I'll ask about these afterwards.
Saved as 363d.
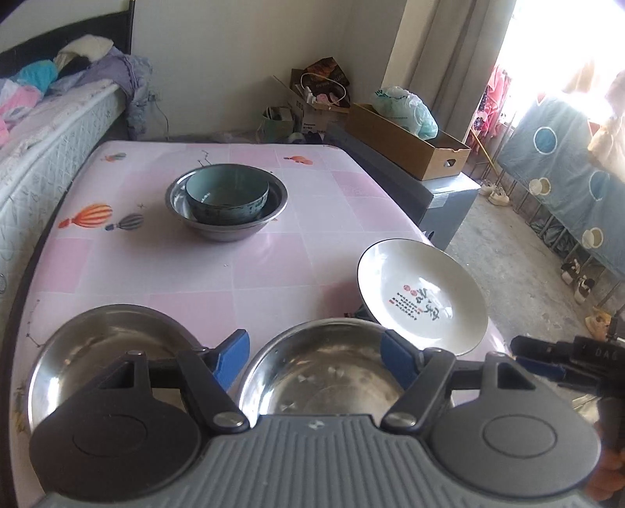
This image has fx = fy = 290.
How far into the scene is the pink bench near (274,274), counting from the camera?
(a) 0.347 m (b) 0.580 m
(a)
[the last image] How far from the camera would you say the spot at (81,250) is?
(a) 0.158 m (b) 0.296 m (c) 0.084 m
(b)
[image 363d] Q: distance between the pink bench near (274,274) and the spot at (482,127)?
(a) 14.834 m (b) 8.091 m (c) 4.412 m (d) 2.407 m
(d)
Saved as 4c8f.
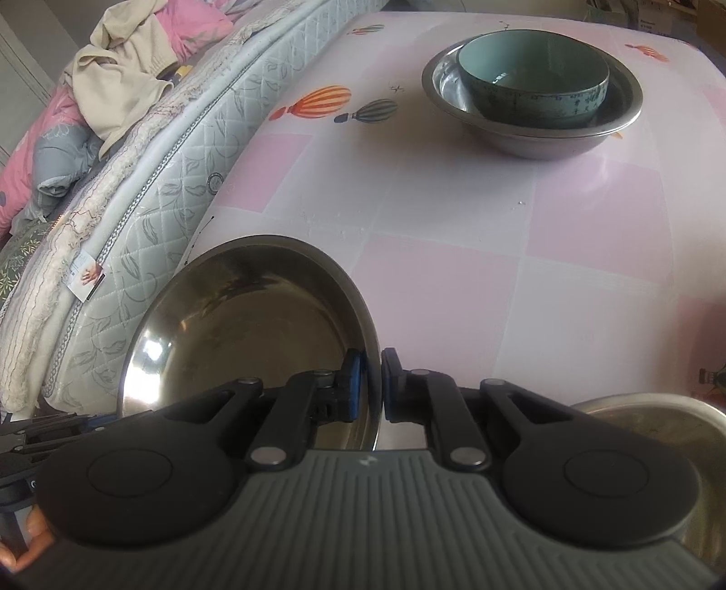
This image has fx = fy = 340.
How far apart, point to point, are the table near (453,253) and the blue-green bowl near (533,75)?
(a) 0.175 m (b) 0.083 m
(a)
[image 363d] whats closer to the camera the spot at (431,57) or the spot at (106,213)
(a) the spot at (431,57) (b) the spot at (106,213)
(b)
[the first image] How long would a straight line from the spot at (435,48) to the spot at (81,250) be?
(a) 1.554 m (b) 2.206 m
(a)
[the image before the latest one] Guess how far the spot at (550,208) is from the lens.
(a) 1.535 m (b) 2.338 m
(a)
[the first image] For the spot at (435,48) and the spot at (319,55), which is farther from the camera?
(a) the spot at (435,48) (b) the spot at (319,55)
(b)
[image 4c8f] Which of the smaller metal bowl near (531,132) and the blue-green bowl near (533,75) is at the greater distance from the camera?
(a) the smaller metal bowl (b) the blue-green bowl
(b)
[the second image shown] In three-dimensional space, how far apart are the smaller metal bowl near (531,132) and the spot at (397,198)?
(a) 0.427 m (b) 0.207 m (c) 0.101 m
(c)
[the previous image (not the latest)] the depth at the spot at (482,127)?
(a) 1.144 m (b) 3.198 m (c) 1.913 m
(c)
